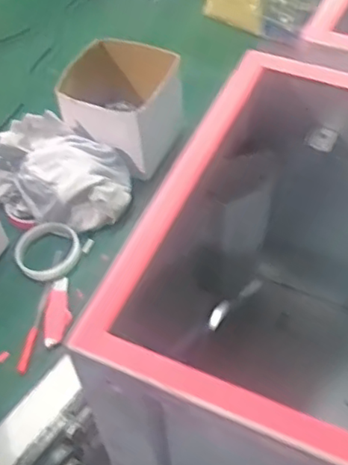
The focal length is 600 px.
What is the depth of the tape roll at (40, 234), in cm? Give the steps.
Opposite edges: (13, 252), (82, 252)
Real size ≈ 9.0 cm
Size in pixels = 82 − 13 = 69 px
Depth = focal length × real size ÷ size in pixels = 600 × 9.0 ÷ 69 = 78.3 cm
